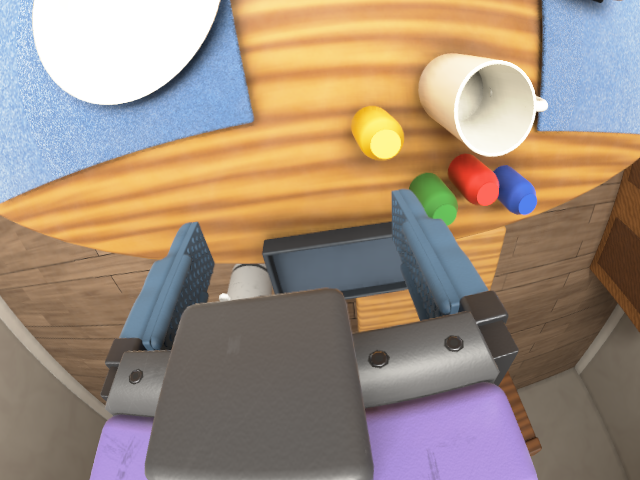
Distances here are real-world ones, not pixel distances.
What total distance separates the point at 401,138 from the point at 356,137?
0.044m

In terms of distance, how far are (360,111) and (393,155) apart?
0.215 ft

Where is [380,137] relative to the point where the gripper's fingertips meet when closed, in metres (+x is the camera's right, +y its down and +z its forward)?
(0.064, -0.084, 0.107)

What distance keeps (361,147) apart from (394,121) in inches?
1.53

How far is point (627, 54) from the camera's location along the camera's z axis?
0.236 metres

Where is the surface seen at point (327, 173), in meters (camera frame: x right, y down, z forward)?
(0.008, -0.074, 0.349)

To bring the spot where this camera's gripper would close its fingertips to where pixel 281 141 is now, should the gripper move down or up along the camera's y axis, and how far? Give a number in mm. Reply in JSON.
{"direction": "up", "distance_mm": 98}

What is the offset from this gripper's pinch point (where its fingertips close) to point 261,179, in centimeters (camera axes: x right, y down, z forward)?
(-5.4, -6.2, 19.0)

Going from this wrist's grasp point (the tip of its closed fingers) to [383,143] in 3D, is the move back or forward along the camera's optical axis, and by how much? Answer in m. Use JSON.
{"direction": "forward", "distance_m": 0.110}

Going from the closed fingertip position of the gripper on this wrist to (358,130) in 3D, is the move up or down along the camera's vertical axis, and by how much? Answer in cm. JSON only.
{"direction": "up", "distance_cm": 9.6}

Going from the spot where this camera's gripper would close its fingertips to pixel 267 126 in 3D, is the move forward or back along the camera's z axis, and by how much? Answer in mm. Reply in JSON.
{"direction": "forward", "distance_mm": 155}

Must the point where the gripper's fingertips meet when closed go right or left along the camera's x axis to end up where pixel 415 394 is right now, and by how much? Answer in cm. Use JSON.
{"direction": "right", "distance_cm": 3.1}

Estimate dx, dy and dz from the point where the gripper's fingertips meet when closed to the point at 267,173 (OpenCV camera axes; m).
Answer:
(-0.046, -0.068, 0.187)

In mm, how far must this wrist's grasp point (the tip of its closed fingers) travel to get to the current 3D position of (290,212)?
220

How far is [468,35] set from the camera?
0.260m

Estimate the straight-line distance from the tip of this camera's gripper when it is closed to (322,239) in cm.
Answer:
22.0

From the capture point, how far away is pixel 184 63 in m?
0.241

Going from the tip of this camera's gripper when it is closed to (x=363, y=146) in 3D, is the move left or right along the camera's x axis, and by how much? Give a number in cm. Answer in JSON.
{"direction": "right", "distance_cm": 5.1}

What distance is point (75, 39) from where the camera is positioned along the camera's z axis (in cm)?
21.4

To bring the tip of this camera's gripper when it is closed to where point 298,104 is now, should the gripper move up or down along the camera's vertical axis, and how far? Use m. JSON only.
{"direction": "up", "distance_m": 0.131}
